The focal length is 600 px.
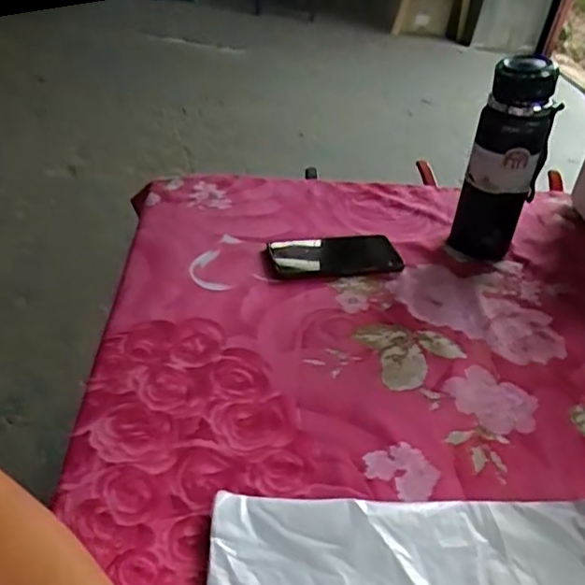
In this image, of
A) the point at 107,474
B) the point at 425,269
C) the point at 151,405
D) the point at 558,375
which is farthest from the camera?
the point at 425,269

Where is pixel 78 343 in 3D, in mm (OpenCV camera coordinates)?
(-483, 115, 1349)

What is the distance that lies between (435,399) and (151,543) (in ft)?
0.942

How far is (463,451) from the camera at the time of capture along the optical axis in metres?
0.524

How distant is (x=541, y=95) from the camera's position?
0.645 metres

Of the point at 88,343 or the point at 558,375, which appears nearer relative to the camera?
the point at 558,375

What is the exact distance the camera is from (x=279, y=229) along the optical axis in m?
0.774

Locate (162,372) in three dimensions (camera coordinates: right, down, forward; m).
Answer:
(-0.124, 0.076, 0.565)

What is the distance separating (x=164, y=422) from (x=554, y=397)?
1.226ft

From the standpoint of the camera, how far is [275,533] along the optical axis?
1.446 ft

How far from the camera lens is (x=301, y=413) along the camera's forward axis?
540mm

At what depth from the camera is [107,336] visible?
0.609 m

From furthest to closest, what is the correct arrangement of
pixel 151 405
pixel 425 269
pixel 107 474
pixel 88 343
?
pixel 88 343
pixel 425 269
pixel 151 405
pixel 107 474

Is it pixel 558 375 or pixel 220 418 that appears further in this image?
pixel 558 375

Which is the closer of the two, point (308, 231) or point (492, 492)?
point (492, 492)

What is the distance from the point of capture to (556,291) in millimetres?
714

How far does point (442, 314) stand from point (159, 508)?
1.210 feet

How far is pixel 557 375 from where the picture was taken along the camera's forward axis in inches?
23.80

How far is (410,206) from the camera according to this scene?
2.798 ft

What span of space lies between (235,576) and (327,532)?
0.246 feet

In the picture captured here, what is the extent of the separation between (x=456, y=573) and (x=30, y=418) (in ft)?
3.503

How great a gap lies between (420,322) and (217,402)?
0.243 meters

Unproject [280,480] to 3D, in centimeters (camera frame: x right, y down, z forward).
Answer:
(-0.9, 15.2, 48.2)
